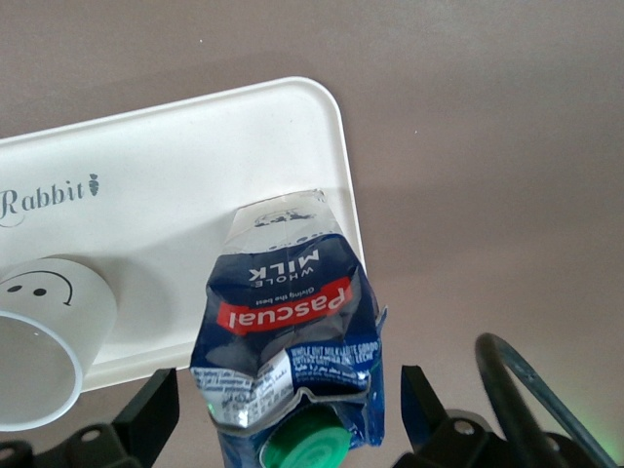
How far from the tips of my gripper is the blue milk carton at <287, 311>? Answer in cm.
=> 3.3 cm
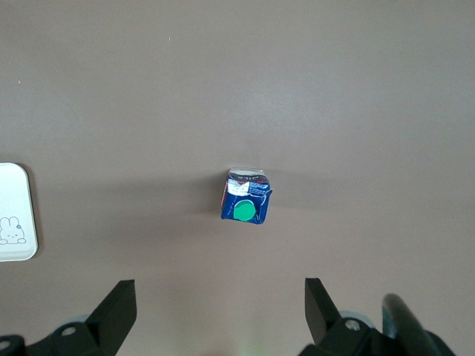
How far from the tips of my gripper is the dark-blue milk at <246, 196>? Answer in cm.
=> 27.3 cm
